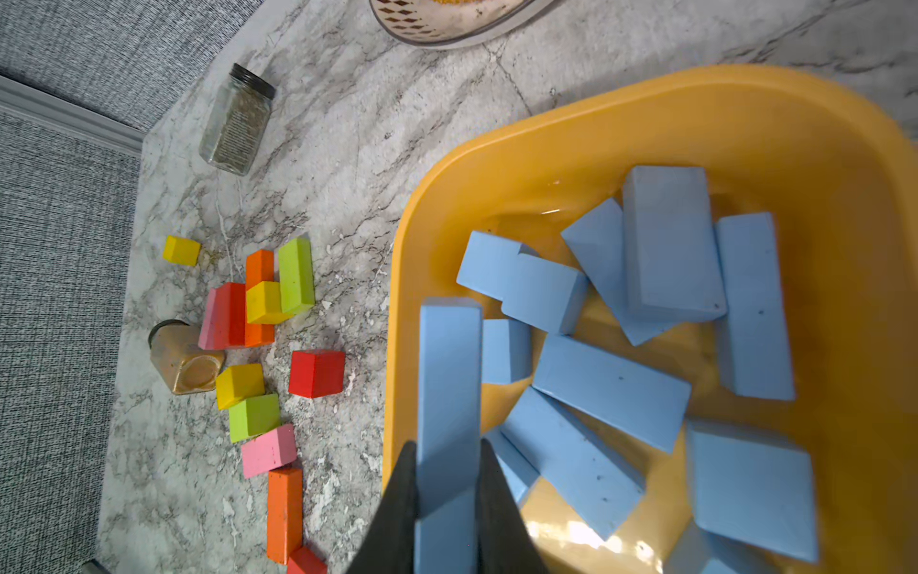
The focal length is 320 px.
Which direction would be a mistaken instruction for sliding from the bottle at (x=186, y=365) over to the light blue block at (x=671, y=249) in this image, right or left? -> Left.
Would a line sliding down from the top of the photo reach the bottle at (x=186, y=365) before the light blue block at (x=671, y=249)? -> No.
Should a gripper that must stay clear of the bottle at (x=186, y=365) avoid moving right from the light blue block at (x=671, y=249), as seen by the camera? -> No.
